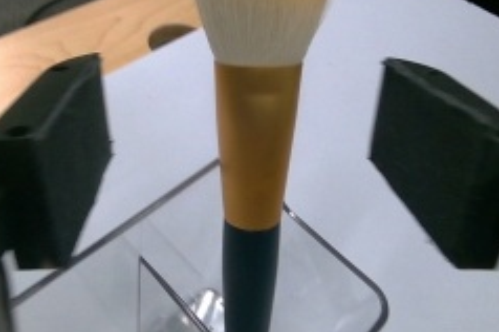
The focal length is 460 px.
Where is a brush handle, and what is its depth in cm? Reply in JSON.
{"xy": [248, 244], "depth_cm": 12.8}
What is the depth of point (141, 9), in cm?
39.5
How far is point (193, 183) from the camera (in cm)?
12.6
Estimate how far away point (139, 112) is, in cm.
28.3
